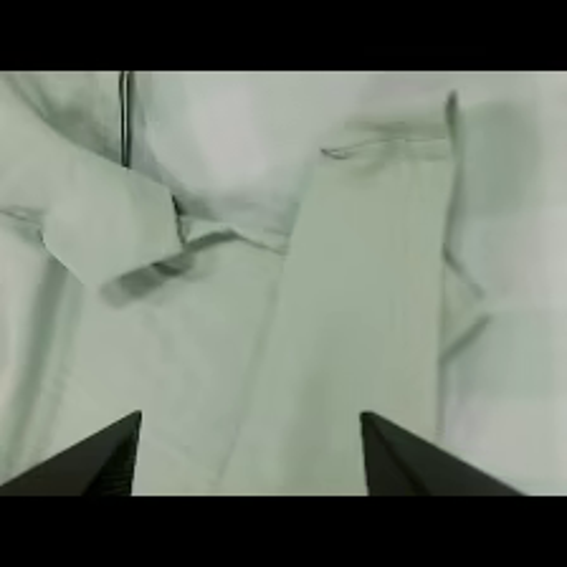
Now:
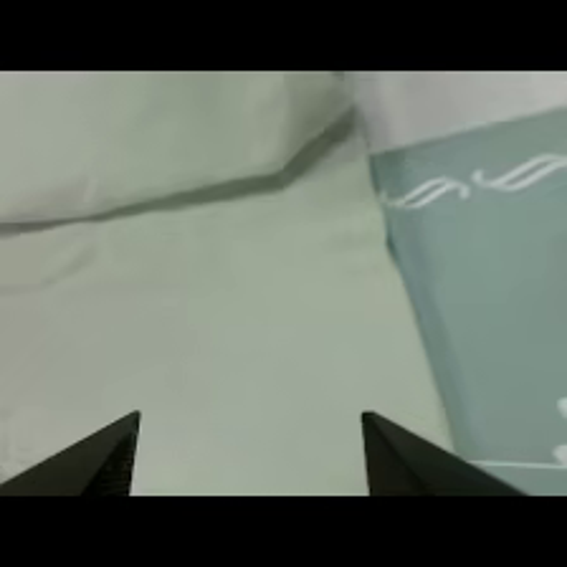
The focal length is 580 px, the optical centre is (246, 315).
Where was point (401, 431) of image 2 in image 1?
on the gripper
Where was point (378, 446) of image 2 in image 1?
on the gripper
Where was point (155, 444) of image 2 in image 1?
out of view
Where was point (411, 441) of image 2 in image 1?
on the gripper
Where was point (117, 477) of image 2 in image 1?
on the gripper
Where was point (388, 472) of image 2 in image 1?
on the gripper
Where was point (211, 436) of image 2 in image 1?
out of view
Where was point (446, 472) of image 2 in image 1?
on the gripper
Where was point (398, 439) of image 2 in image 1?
on the gripper
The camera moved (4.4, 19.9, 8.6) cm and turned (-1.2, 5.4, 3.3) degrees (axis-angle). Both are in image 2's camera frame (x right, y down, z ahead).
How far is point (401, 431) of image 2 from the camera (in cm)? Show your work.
In image 1: it moves with the camera, so can't triangulate
Depth by eye ≈ 17.6 cm
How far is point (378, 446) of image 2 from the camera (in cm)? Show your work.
In image 1: it moves with the camera, so can't triangulate
Depth by eye ≈ 17.8 cm
